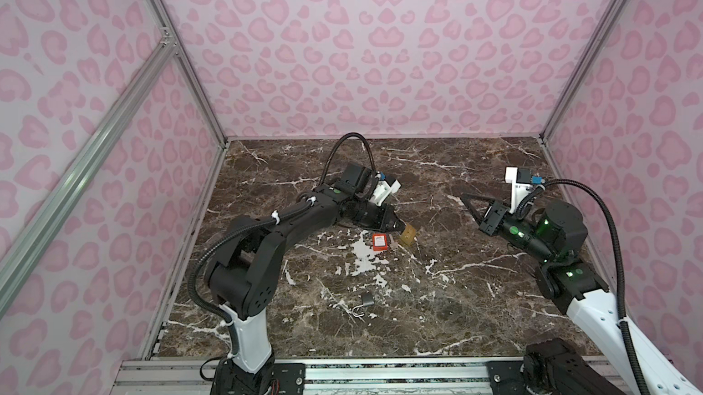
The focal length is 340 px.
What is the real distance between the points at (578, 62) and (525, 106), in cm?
19.9
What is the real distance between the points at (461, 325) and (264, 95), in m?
0.90
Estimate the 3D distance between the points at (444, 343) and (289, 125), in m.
0.85
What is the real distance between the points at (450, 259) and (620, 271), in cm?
42.9
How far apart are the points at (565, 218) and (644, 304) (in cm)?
53.7
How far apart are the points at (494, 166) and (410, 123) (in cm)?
32.2
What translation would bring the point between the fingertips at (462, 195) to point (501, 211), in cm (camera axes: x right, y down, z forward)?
4.6, 2.1, -9.5
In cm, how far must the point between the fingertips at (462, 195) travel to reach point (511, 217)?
11.1
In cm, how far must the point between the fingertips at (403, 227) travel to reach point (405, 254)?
11.7
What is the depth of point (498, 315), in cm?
84.0
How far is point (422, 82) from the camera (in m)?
1.10
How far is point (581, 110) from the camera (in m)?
1.08
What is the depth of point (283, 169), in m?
1.14
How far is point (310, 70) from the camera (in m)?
1.06
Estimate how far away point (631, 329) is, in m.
0.48
